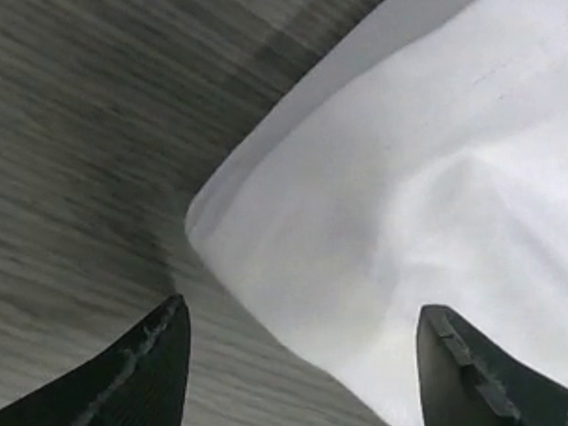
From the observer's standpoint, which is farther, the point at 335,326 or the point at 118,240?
the point at 335,326

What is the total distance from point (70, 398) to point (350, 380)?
0.303 feet

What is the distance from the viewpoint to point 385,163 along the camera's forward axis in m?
0.156

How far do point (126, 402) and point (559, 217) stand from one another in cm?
12.0

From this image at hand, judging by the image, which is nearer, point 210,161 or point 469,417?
point 469,417

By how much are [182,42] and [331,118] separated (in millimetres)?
34

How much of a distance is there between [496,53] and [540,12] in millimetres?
12

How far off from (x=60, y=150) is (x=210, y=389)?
0.215 feet

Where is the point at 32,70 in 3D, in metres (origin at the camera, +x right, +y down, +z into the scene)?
(-0.042, -0.024, 0.127)

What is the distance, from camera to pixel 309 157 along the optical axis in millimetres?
151

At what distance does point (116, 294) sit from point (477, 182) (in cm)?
8.2

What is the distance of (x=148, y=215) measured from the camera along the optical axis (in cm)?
14.5

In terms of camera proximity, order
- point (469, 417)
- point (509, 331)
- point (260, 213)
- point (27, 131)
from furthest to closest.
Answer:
point (509, 331) → point (260, 213) → point (27, 131) → point (469, 417)

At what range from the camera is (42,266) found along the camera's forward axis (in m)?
0.142

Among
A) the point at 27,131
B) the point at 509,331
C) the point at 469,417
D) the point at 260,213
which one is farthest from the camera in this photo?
the point at 509,331

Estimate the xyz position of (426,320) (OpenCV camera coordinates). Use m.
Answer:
(0.027, 0.020, 0.136)

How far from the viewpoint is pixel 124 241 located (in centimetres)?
14.6

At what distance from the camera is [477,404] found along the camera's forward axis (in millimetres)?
94

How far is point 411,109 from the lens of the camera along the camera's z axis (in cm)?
15.3

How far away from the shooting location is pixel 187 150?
0.466ft

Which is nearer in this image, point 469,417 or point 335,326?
point 469,417

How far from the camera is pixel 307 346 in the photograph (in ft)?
0.553

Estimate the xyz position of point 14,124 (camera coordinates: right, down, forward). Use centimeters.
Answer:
(-4.6, -1.5, 12.9)
